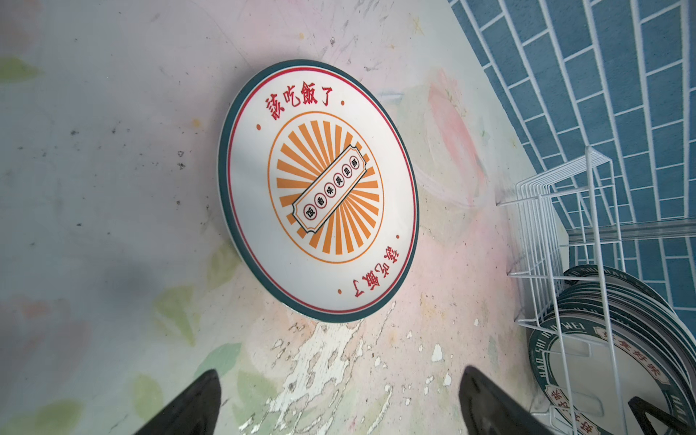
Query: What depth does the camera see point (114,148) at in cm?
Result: 12.1
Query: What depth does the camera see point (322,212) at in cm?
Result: 19.0
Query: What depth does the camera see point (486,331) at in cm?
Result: 34.8
